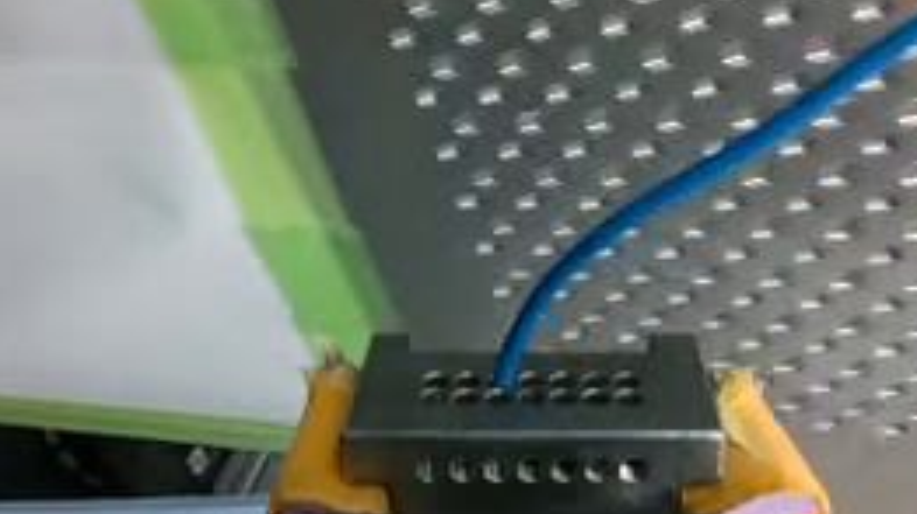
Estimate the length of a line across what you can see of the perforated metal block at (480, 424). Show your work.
Actual size ~ 4.1 cm
Endpoints: (348, 424), (719, 424)
Apparent size = 719 - 348 = 371 px
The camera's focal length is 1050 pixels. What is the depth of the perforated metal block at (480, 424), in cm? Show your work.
Depth = focal length * actual size / apparent size = 1050 * 4.1 / 371 = 11.6 cm
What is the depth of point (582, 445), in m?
0.114
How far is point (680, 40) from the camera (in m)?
0.264
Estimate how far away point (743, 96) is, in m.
0.272
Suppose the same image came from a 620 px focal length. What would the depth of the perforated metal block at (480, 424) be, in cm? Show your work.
Depth = focal length * actual size / apparent size = 620 * 4.1 / 371 = 6.9 cm
